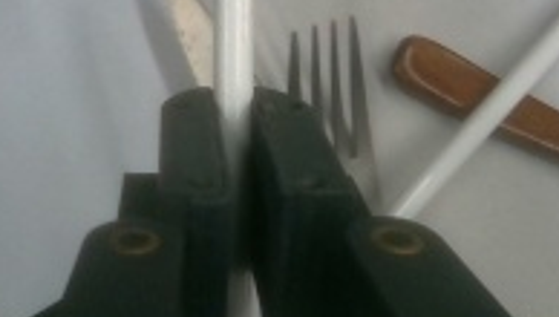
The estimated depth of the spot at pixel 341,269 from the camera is 70 mm.
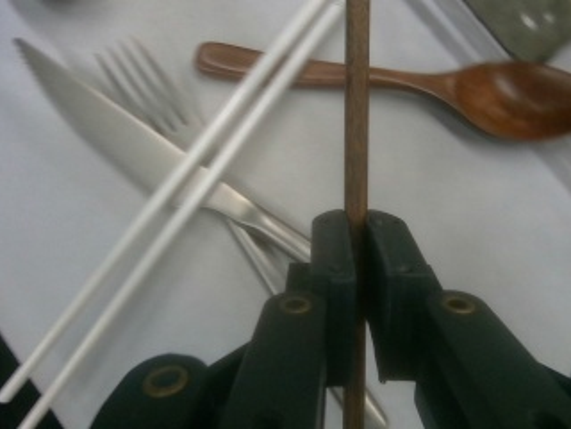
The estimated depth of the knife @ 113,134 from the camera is 168 mm.
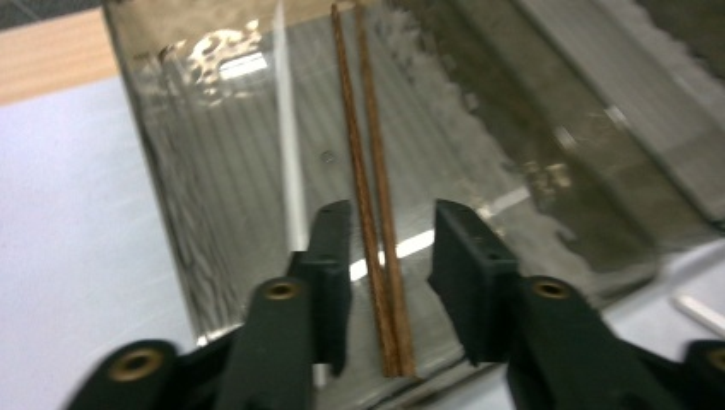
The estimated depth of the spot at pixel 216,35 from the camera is 261 mm.
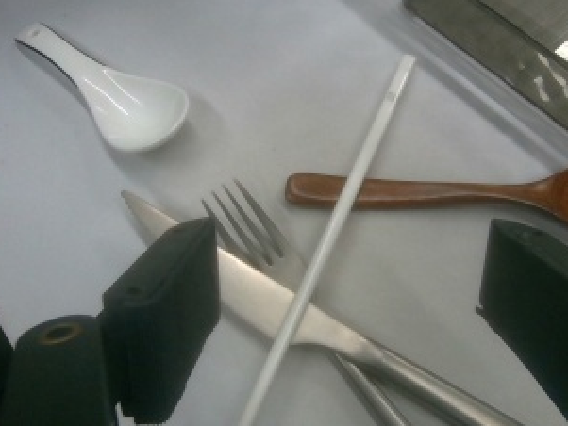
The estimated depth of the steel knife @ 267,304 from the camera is 166 mm.
